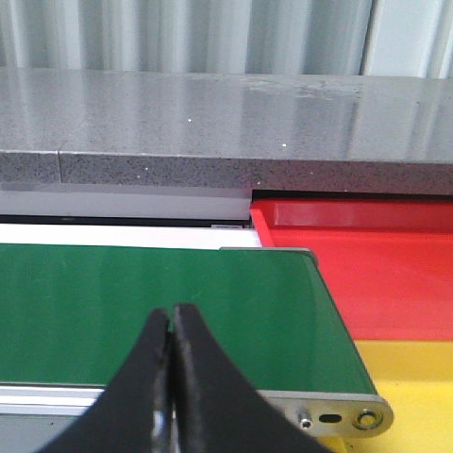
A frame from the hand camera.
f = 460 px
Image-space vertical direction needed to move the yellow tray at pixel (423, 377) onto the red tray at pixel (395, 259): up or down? up
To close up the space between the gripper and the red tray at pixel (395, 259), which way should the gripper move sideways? right
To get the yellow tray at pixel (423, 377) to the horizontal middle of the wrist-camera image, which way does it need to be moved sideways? left
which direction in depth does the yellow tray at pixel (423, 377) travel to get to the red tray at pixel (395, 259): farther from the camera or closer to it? farther
